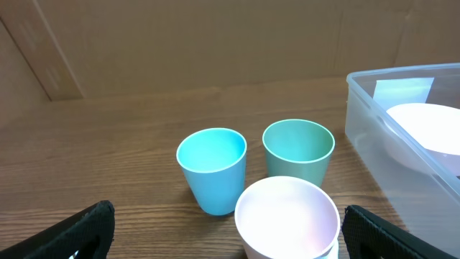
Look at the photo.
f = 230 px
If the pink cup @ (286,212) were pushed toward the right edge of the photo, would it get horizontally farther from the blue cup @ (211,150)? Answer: yes
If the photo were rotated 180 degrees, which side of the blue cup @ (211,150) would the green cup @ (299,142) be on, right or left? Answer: left
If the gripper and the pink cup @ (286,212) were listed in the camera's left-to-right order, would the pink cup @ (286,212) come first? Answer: no
